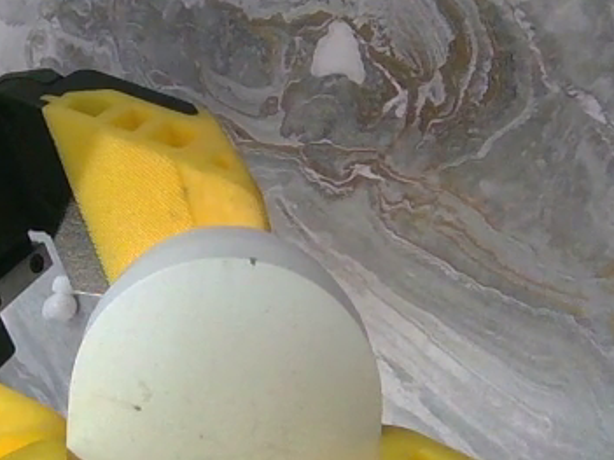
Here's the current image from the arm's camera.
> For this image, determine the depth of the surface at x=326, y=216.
That's 22.3 cm.
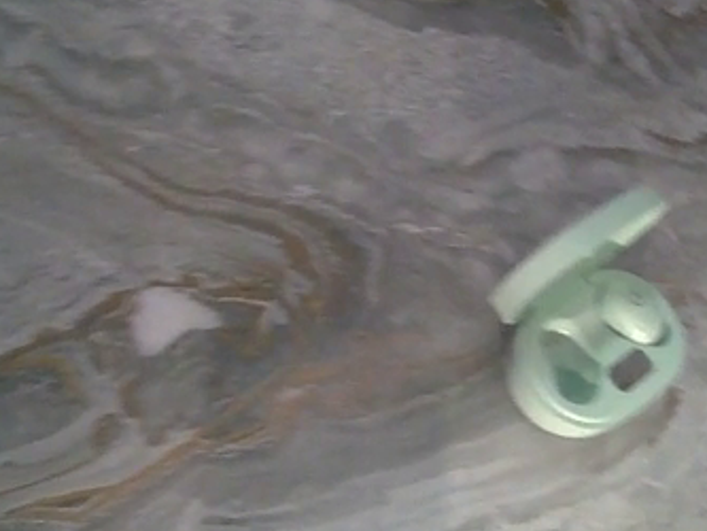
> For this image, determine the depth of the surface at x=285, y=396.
That's 22.2 cm.
